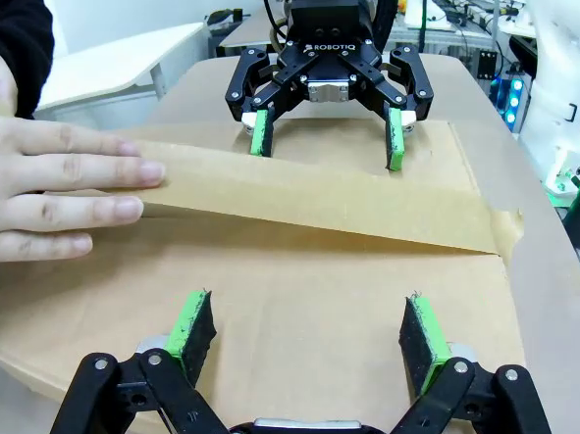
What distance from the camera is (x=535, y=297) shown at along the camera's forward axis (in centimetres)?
25.5

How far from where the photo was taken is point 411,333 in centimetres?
12.5

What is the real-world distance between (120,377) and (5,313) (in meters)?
0.140

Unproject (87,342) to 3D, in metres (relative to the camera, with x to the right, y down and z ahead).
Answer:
(-0.100, 0.061, 0.148)

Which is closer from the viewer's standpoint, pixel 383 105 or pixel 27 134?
pixel 27 134

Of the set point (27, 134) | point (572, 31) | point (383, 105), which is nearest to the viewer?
point (27, 134)

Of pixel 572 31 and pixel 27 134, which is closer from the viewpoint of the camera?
pixel 27 134

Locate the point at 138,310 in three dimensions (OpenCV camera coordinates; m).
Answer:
(-0.076, 0.046, 0.163)

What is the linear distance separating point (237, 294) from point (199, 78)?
0.664 meters

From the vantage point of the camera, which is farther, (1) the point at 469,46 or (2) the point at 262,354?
(1) the point at 469,46

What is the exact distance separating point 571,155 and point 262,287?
605 mm

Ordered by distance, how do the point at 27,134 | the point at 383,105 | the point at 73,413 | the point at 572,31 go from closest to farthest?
the point at 73,413
the point at 27,134
the point at 383,105
the point at 572,31

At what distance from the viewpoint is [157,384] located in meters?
0.089

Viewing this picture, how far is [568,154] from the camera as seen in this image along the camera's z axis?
18.83 inches

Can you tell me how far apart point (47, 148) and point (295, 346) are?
0.548 ft

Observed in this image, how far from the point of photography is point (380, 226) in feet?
0.670

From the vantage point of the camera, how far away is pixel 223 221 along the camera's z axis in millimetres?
233

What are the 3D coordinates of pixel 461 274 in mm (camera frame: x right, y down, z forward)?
(99, 33, 187)

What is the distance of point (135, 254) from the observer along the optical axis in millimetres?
194

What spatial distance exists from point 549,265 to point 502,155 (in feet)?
0.617

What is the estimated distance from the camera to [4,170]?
135mm

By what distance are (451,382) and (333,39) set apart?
27.5 centimetres

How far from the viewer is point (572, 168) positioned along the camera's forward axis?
0.496 meters
